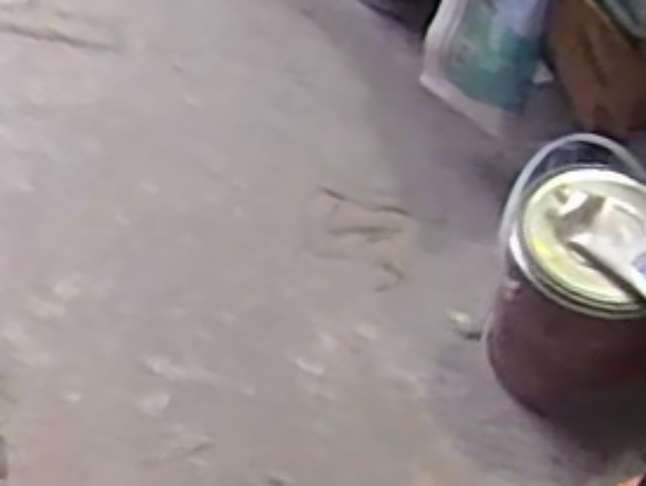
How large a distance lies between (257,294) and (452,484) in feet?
0.81

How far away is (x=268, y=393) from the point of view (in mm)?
1164

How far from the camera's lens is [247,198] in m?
1.30

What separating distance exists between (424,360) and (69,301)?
315mm

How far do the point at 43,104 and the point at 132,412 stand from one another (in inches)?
14.87

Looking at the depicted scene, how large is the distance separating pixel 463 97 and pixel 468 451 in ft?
1.16

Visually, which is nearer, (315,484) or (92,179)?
(315,484)

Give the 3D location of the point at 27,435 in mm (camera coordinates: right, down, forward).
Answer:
(-239, 156, 1123)

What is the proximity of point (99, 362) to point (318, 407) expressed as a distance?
18.9 cm

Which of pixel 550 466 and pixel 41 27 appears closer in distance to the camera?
pixel 550 466

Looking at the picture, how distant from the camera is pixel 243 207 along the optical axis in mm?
1295

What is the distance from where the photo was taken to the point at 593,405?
118.8 centimetres

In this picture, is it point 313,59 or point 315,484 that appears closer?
point 315,484

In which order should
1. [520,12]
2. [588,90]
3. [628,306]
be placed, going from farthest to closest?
1. [588,90]
2. [520,12]
3. [628,306]

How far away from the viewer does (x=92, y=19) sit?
1.43m

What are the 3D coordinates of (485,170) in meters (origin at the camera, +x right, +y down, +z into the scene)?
(0.162, -0.073, 1.339)

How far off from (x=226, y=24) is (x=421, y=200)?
11.99 inches

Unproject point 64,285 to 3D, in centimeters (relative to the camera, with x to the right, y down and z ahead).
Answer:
(-22.7, 3.7, 120.7)

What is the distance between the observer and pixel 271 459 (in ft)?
3.70

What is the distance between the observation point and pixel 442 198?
1.32 meters

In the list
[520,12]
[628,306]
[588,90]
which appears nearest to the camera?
[628,306]

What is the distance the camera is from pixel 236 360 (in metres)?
1.18

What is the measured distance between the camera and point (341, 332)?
1.21 meters
